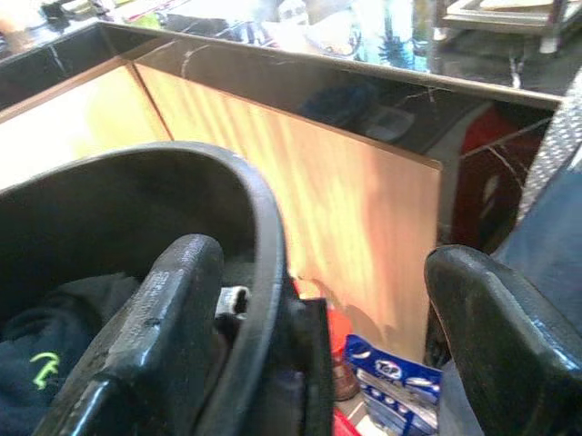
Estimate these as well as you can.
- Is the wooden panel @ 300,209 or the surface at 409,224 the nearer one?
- the surface at 409,224
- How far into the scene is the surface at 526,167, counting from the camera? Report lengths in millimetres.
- 329mm
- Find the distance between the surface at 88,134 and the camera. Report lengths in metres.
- 1.04m
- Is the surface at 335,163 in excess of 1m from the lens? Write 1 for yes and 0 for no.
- 0
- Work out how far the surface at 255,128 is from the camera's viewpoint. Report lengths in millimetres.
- 711mm
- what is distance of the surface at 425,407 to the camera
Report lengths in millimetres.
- 717mm
